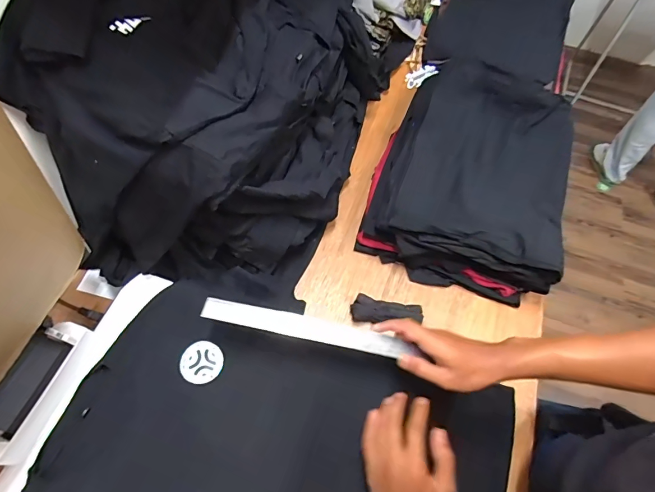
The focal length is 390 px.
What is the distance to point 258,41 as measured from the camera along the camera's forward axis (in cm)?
59.4

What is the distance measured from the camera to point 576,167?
196.3 cm

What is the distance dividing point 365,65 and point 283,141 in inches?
13.82

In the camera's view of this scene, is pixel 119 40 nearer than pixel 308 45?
Yes

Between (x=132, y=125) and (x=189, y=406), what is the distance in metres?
0.440

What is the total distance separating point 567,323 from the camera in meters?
1.568

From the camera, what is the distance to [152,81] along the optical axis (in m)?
0.529

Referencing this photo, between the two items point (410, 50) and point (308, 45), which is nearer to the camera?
point (308, 45)

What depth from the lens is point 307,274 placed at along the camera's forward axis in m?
0.747

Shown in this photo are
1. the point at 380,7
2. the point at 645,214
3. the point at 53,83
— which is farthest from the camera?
the point at 645,214

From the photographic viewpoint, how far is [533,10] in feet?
3.581

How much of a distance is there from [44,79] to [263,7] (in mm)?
337

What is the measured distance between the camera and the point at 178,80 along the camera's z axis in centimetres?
54.4

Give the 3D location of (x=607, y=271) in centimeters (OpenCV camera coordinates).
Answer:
(123.6, 11.4, 170.4)

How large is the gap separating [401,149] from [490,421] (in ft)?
1.782

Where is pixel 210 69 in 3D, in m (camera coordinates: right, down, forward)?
(-0.171, -0.257, 0.562)

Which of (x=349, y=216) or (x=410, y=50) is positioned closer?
(x=349, y=216)

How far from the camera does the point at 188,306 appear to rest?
0.637 meters

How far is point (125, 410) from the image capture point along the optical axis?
580 mm

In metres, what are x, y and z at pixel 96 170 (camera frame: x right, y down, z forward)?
(-0.326, -0.107, 0.546)

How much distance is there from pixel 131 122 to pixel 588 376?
645 millimetres

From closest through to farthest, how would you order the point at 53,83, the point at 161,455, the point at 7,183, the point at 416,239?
1. the point at 7,183
2. the point at 53,83
3. the point at 161,455
4. the point at 416,239

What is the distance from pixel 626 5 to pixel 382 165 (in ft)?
6.683
